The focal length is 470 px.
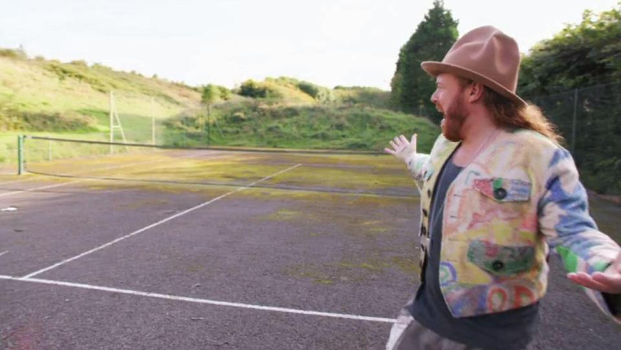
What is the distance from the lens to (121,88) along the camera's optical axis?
43750mm

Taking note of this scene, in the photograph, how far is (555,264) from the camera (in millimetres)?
5887

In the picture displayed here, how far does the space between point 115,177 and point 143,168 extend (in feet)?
11.1

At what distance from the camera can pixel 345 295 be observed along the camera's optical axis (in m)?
4.68

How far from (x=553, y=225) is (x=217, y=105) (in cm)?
4261

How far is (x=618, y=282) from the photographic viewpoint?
1.12 metres

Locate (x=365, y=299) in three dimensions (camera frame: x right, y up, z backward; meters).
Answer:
(0.53, -1.21, -4.60)

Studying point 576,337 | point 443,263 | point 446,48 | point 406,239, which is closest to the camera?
point 443,263

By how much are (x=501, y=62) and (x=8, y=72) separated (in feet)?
112

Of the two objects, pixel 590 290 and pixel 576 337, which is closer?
pixel 590 290

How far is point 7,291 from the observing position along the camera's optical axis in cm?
473

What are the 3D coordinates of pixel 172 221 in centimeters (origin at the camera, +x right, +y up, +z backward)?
(-240, -80, -820)

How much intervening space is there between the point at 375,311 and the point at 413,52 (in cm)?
3753

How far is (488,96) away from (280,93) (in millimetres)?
59348

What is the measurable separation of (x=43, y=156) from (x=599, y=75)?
21065mm

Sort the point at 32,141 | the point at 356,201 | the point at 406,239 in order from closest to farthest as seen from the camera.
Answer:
1. the point at 406,239
2. the point at 356,201
3. the point at 32,141

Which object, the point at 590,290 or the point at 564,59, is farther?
the point at 564,59

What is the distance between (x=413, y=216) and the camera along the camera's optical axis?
9109 millimetres

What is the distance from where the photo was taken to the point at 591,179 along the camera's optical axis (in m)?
11.0

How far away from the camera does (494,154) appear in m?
1.49

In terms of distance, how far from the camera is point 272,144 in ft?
114

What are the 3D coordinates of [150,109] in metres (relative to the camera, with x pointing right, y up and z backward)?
(-12.70, 5.16, -37.38)

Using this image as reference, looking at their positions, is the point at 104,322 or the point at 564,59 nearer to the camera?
the point at 104,322
